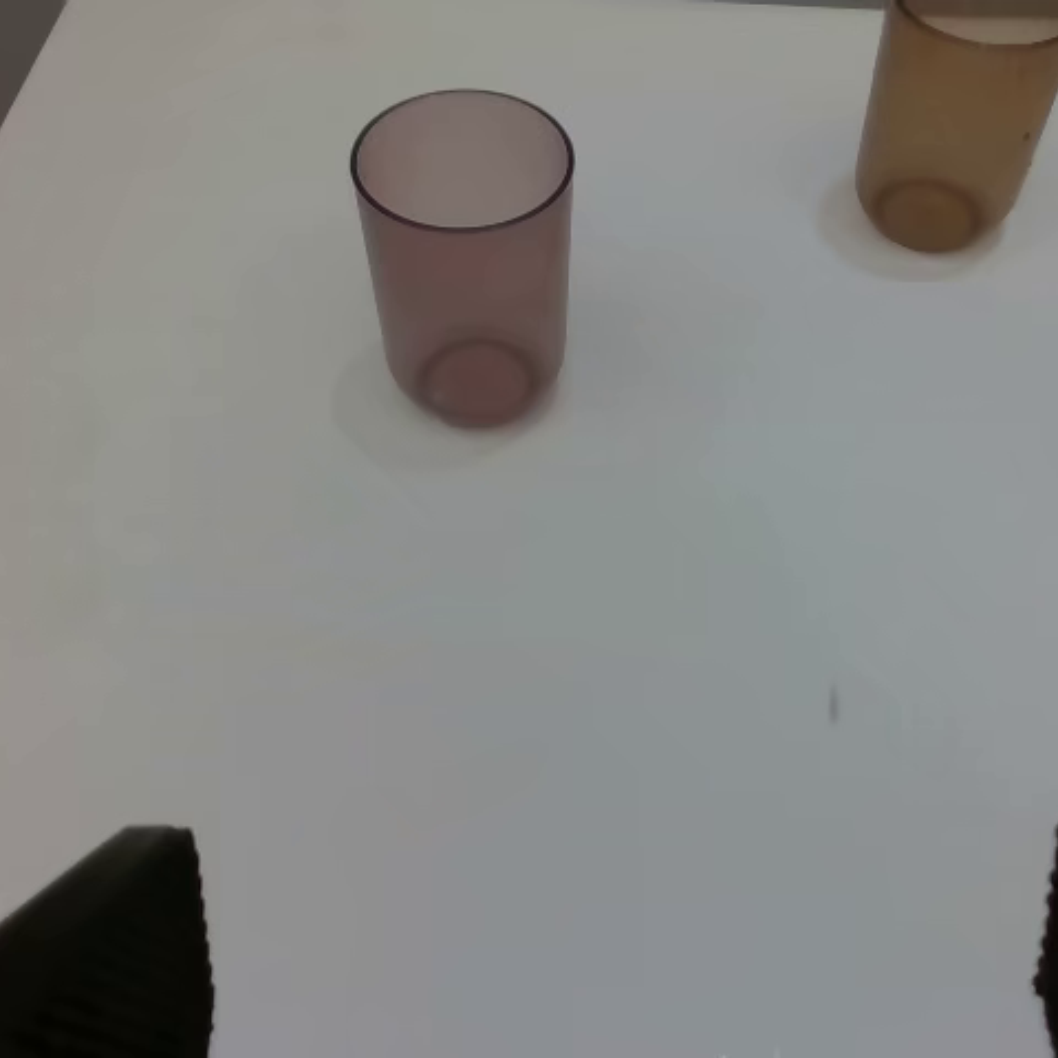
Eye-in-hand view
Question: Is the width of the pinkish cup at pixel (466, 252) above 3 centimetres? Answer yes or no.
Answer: Yes.

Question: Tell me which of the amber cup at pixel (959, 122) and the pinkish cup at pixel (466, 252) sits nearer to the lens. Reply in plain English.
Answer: Between the amber cup at pixel (959, 122) and the pinkish cup at pixel (466, 252), the one that comes first in depth is the pinkish cup.

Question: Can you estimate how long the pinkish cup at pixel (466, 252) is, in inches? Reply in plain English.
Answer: The overall length of the pinkish cup at pixel (466, 252) works out to 4 inches.

